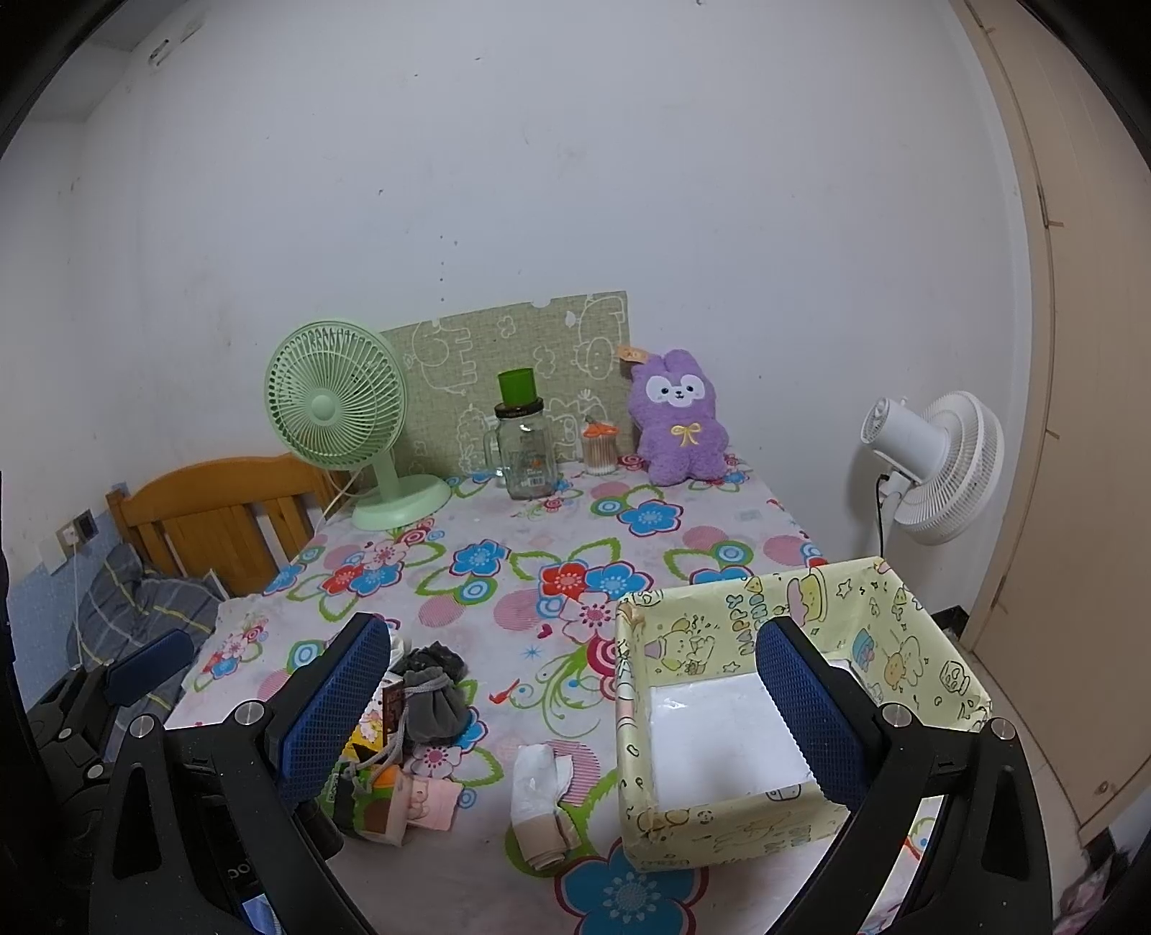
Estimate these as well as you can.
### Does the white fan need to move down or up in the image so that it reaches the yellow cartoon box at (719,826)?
down

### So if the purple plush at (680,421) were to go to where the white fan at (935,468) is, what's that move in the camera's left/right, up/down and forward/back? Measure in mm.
464 millimeters right, then 62 millimeters down, then 60 millimeters back

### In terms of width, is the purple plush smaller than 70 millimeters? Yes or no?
no

